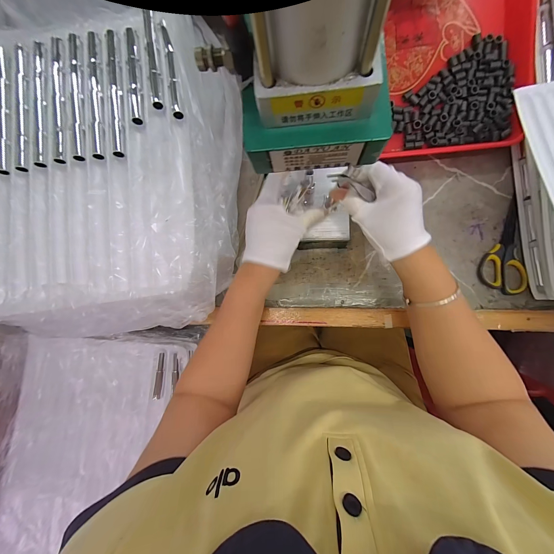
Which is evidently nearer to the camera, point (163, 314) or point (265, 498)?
point (265, 498)

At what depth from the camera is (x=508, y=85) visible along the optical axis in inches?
15.08

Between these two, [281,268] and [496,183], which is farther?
[496,183]

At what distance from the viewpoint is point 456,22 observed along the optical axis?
396 millimetres

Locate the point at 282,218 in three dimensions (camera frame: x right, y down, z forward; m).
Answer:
(0.007, -0.072, 0.317)

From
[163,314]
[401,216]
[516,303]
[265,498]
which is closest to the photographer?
[265,498]

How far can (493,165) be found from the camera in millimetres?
410

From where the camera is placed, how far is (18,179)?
372mm

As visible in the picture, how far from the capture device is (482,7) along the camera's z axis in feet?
1.35

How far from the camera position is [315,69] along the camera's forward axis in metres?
0.14

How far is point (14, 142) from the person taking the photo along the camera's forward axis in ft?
1.22

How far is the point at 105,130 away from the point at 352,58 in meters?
0.38

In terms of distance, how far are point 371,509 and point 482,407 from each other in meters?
0.20

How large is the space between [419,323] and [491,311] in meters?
0.14

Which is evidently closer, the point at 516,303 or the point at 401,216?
the point at 401,216

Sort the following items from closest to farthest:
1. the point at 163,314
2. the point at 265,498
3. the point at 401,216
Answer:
1. the point at 265,498
2. the point at 401,216
3. the point at 163,314

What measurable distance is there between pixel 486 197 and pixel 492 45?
225mm

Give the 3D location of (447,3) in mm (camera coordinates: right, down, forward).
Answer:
(262, -419, 393)

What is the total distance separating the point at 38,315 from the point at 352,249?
0.45 meters

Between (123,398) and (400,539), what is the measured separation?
0.47 meters

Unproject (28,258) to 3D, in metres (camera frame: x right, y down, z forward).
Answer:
(-0.345, -0.026, 0.356)

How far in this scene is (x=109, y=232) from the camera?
0.35 metres

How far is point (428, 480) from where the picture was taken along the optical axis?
0.593 feet
